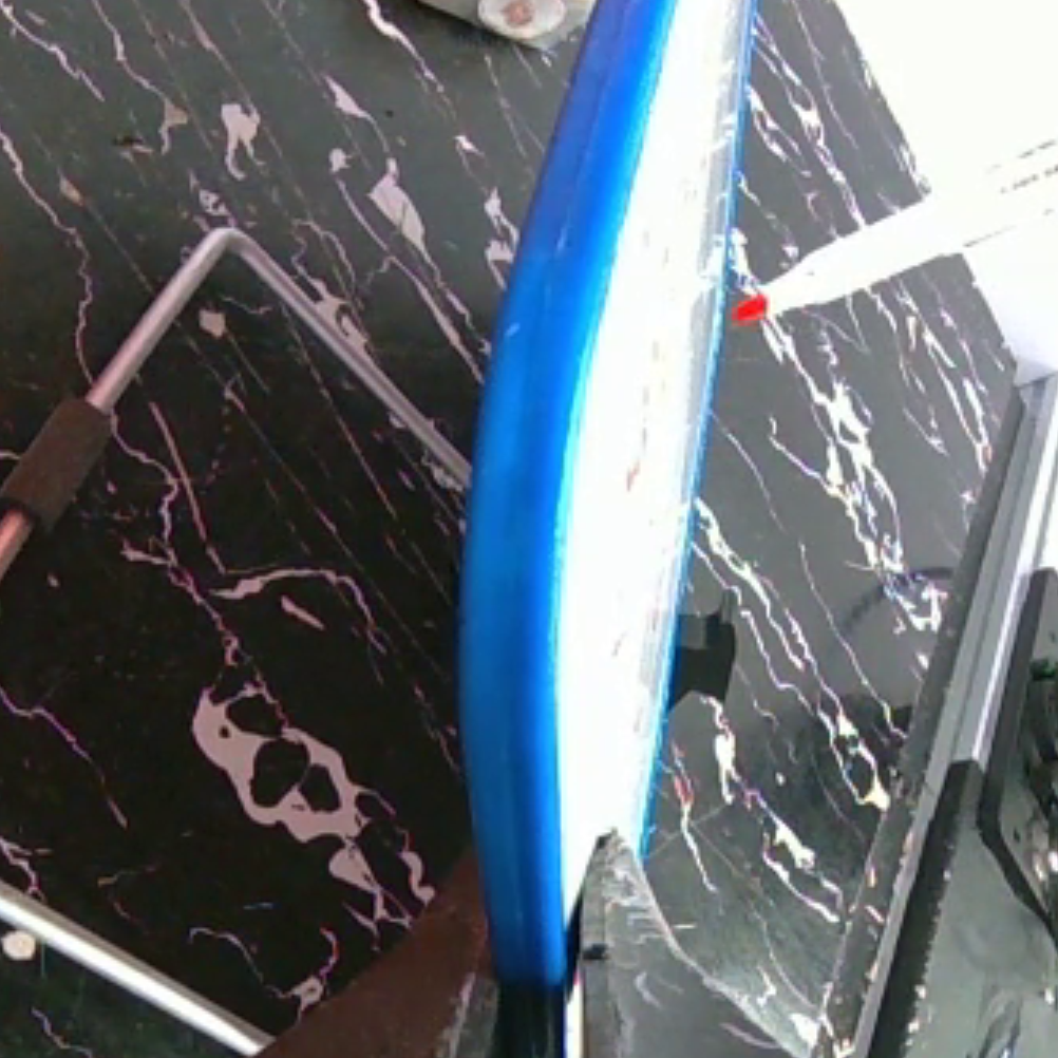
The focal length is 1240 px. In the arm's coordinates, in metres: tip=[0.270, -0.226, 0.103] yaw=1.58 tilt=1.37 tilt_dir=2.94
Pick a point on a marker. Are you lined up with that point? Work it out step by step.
Marker: pixel (1031, 185)
Going straight down, the gripper lands at: (130, 984)
Error right in the picture ≈ 0.051 m
Error up in the picture ≈ 0.112 m
Picture right, in the arm's axes = (cos(yaw), sin(yaw)) = (cos(1.58), sin(1.58)) = (-0.009, 1.000)
Picture up, in the arm's axes = (-sin(yaw), cos(yaw)) = (-1.000, -0.009)
Move = error right * picture right + error up * picture up = 0.051 * (-0.009, 1.000) + 0.112 * (-1.000, -0.009) = (-0.112, 0.050) m
Target = tip + move = (0.270, -0.226) + (-0.112, 0.050) = (0.158, -0.176) m
Length of the move = sqrt((-0.112)^2 + 0.050^2) = 0.123 m
Lined up (within 0.02 m)? 0.123 >= 0.02, so no
